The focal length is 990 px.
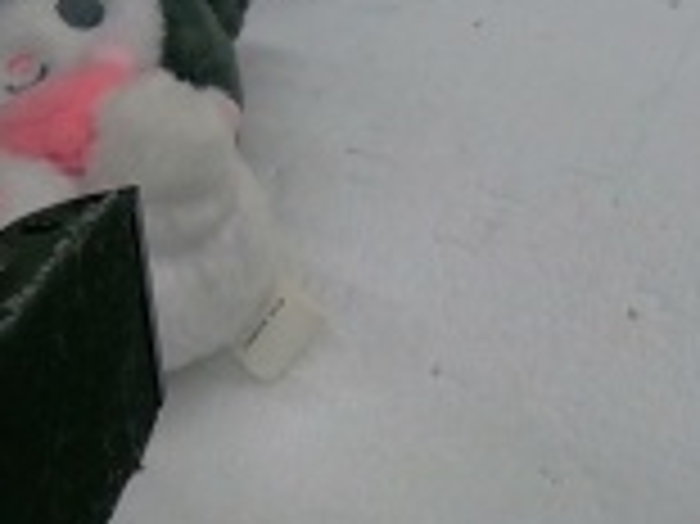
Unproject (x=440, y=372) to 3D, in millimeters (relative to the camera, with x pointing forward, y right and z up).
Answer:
(185, 18, -21)

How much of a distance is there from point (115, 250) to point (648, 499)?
0.10 meters

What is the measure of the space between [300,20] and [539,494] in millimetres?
177

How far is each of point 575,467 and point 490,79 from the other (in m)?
0.13

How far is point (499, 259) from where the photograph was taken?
20.7cm

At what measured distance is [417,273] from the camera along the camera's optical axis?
0.678 feet

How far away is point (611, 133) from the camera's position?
0.24 metres

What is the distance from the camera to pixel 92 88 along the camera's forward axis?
16.5 centimetres

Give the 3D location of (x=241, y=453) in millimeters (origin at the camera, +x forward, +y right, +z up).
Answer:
(176, -19, -34)

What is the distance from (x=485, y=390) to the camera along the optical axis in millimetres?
181

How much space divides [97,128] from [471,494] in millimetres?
86

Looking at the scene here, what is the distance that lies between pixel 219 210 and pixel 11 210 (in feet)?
0.10

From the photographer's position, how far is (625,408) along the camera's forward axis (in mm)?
175

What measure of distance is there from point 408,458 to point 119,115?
0.246 feet

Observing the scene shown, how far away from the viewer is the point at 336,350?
7.60 inches

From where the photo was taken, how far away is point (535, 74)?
0.855 ft

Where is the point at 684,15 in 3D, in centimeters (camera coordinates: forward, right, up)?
(27.7, 9.7, 7.1)

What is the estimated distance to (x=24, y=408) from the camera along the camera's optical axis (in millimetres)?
80
